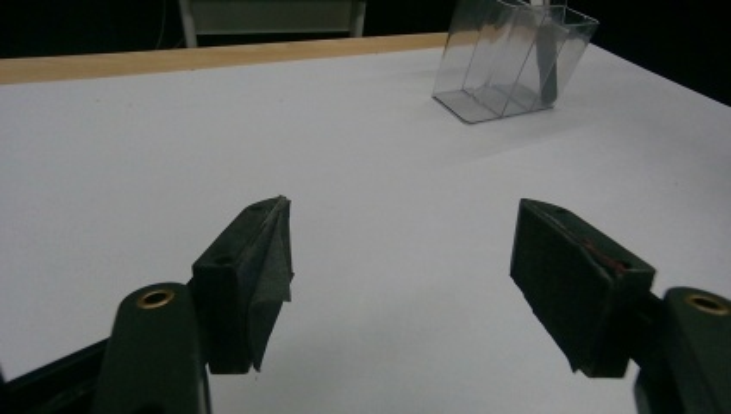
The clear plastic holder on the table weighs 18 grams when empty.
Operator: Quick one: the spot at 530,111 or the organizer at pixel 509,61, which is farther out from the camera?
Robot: spot at 530,111
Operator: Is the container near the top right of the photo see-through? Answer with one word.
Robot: Yes
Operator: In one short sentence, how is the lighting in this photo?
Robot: The lighting is rather dim, with a dark background behind the table.
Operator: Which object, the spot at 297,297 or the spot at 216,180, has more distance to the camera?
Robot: spot at 216,180
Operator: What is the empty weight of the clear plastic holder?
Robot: 18 grams
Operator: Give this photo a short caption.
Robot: Open gripper above a white tabletop
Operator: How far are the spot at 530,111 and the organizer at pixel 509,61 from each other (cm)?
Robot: 9
